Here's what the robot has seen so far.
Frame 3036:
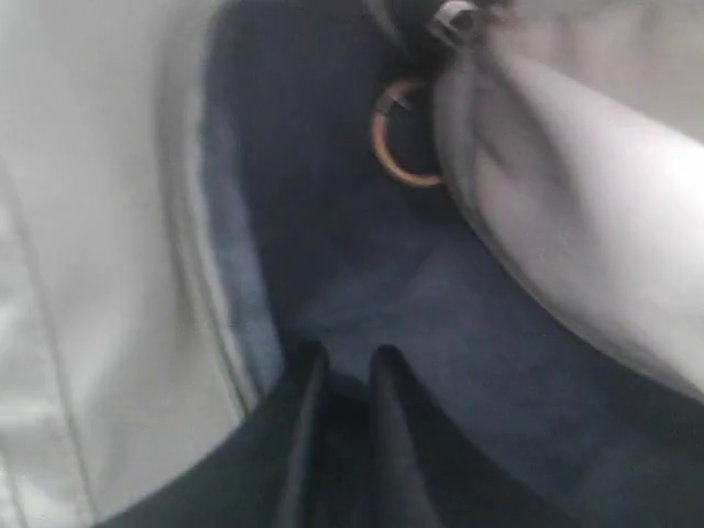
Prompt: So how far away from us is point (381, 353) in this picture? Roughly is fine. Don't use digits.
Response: eleven centimetres

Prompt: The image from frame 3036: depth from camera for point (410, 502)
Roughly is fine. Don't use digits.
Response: seven centimetres

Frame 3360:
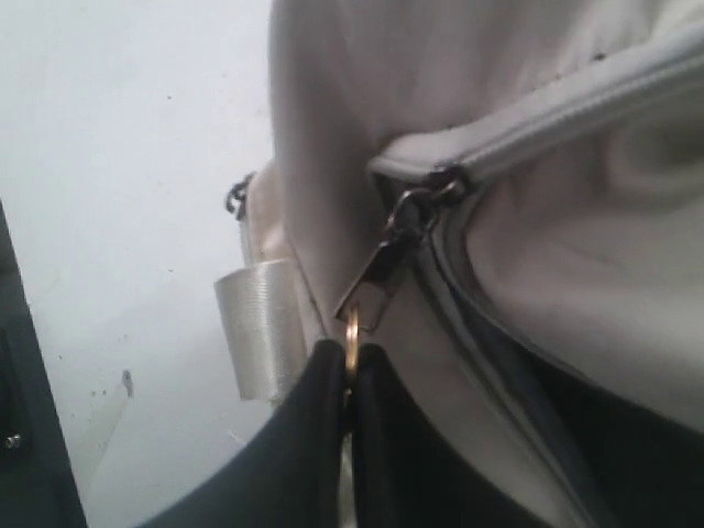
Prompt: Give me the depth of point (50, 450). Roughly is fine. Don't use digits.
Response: thirty-four centimetres

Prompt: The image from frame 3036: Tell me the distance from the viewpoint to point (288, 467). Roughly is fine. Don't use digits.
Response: seven centimetres

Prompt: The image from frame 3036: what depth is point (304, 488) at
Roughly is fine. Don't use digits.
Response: eight centimetres

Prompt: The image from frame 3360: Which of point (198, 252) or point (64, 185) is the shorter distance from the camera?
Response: point (198, 252)

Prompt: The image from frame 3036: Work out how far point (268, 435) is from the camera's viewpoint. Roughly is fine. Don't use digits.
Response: eight centimetres

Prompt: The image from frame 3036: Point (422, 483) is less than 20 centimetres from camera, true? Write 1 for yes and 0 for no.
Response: 1

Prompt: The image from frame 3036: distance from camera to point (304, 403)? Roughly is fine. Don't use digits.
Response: nine centimetres

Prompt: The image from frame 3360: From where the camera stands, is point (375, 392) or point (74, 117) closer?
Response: point (375, 392)

